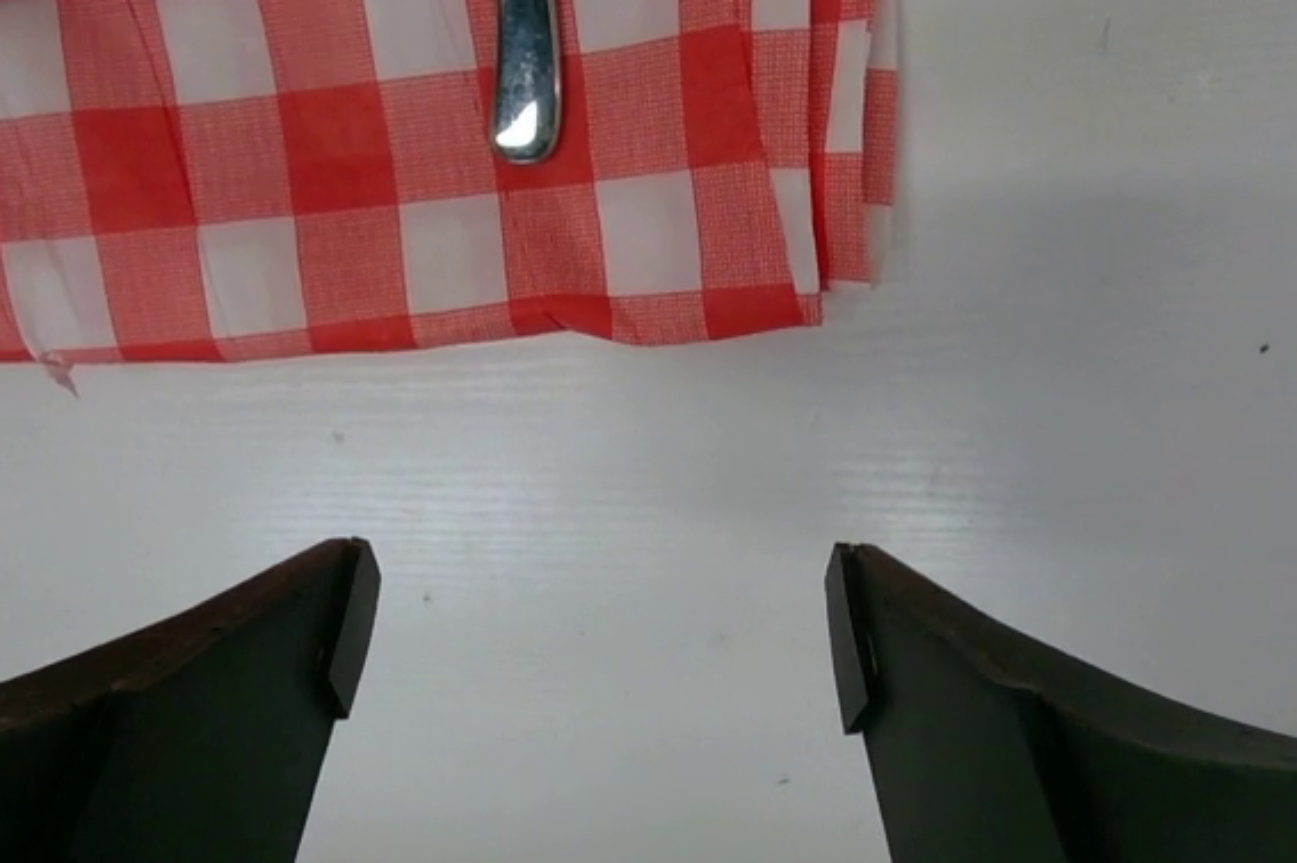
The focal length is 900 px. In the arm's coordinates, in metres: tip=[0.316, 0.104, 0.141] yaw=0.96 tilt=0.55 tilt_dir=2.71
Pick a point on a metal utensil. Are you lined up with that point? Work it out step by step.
Metal utensil: pixel (528, 71)
Where the gripper would land: (664, 372)
Offset right in the image ≈ -0.033 m
Offset up in the image ≈ 0.082 m
Image right, in the arm's axes = (cos(yaw), sin(yaw)) = (cos(0.96), sin(0.96)) = (0.574, 0.819)
Image up, in the arm's axes = (-sin(yaw), cos(yaw)) = (-0.819, 0.574)
Move = offset right * image right + offset up * image up = -0.033 * (0.574, 0.819) + 0.082 * (-0.819, 0.574) = (-0.086, 0.020) m
Goal = tip + move = (0.316, 0.104) + (-0.086, 0.020) = (0.230, 0.124) m
Distance to move = sqrt((-0.086)^2 + 0.020^2) = 0.088 m
Lined up (within 0.02 m)? 0.088 >= 0.02, so no
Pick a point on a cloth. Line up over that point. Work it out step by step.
Cloth: pixel (183, 133)
Where the gripper would land: (664, 372)
Offset right in the image ≈ -0.128 m
Offset up in the image ≈ 0.068 m
Image right, in the arm's axes = (cos(yaw), sin(yaw)) = (cos(0.96), sin(0.96)) = (0.574, 0.819)
Image up, in the arm's axes = (-sin(yaw), cos(yaw)) = (-0.819, 0.574)
Move = offset right * image right + offset up * image up = -0.128 * (0.574, 0.819) + 0.068 * (-0.819, 0.574) = (-0.129, -0.066) m
Goal = tip + move = (0.316, 0.104) + (-0.129, -0.066) = (0.187, 0.038) m
Distance to move = sqrt((-0.129)^2 + (-0.066)^2) = 0.145 m
Lined up already (within 0.02 m)? 0.145 >= 0.02, so no
